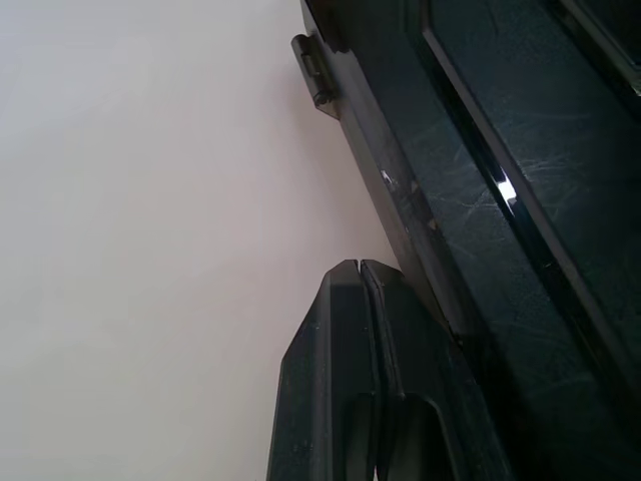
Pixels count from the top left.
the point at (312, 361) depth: 2.5 inches
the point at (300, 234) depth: 4.5 inches
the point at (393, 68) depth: 3.1 inches
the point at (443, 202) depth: 2.8 inches
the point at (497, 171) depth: 2.7 inches
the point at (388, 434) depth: 2.4 inches
